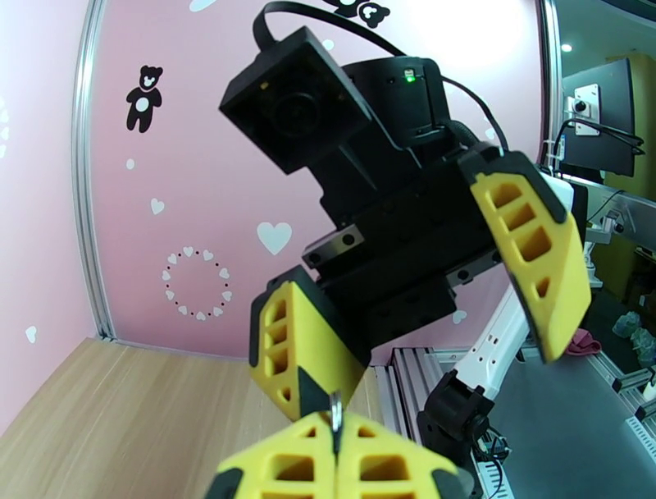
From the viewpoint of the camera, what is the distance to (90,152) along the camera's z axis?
2.000 feet

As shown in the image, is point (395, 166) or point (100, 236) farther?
point (100, 236)

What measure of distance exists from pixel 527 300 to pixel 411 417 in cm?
52.3

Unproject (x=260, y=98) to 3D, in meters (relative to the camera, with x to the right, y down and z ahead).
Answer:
(-0.026, -0.055, 0.108)

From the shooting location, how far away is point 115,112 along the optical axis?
58.4 cm

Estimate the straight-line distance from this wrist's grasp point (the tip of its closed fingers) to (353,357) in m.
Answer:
0.069

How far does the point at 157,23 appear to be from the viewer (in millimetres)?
521

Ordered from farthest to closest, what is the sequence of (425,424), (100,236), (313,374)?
(100,236)
(425,424)
(313,374)

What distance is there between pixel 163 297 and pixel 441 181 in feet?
2.402

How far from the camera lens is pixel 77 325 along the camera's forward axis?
631 millimetres

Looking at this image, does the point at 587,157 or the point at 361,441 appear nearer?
the point at 361,441

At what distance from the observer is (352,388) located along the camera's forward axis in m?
0.142

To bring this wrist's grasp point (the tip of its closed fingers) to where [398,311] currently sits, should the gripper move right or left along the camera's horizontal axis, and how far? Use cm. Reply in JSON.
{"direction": "right", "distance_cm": 2.8}

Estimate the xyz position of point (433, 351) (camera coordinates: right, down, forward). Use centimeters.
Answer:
(21.8, 21.1, 72.7)

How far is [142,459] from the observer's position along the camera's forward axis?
1.252ft

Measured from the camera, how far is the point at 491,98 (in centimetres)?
56.2

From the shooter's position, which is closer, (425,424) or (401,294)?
(401,294)

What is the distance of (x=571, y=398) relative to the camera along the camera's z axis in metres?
0.523

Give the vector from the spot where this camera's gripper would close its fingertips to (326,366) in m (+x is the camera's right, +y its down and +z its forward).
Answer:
(-0.006, -0.004, 0.044)

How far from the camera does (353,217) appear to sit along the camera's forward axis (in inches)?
6.13

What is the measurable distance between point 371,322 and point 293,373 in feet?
0.211

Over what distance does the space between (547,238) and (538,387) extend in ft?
2.167

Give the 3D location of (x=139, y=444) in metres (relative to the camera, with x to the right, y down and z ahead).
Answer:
(-0.310, 0.296, 0.408)

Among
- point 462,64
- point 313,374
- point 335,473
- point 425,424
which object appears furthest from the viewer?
point 462,64

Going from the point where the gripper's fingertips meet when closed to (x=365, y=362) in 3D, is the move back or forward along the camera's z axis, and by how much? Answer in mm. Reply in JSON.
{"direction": "forward", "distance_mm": 76}

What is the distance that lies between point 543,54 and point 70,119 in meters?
1.063

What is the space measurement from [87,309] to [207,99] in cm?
58.2
